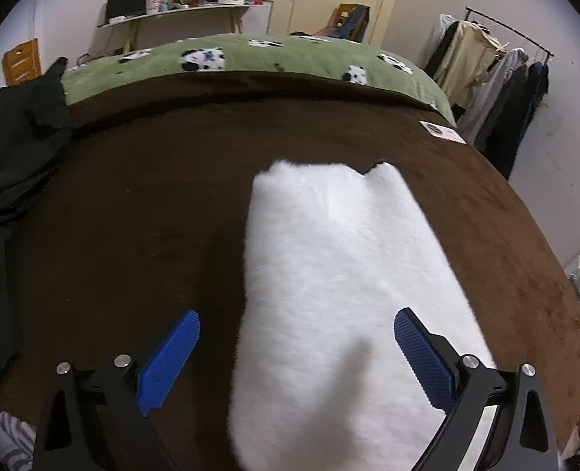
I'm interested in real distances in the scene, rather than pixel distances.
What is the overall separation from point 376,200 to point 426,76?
2.393 ft

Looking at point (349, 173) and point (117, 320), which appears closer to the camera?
point (117, 320)

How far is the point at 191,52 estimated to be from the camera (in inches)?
13.89

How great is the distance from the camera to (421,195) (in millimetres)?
357

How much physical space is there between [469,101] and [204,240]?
1538mm

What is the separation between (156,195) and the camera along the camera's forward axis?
0.864 feet

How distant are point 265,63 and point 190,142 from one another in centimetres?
23.9

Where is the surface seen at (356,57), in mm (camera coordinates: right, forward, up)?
(173, 497, 477)

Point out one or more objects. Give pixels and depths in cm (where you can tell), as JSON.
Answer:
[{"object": "desk", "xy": [181, 9]}, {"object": "brown blanket", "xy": [133, 217], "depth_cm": 23.8}, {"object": "green cow-print cover", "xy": [252, 56], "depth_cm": 38.9}, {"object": "folded white fleece garment", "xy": [331, 281]}, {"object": "black garment", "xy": [11, 170]}, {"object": "clothes rack", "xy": [497, 84]}]

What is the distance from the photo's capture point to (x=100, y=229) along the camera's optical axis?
0.22 meters

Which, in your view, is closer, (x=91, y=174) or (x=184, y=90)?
(x=91, y=174)

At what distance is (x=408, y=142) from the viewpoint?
470 millimetres

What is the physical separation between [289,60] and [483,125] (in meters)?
1.02

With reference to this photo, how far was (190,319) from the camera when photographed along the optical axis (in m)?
0.10

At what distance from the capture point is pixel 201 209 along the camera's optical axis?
0.859 feet

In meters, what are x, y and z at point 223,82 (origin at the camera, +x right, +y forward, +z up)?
(-0.131, 0.390, 0.299)

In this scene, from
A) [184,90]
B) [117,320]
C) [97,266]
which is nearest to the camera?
[117,320]

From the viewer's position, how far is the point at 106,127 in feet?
1.10
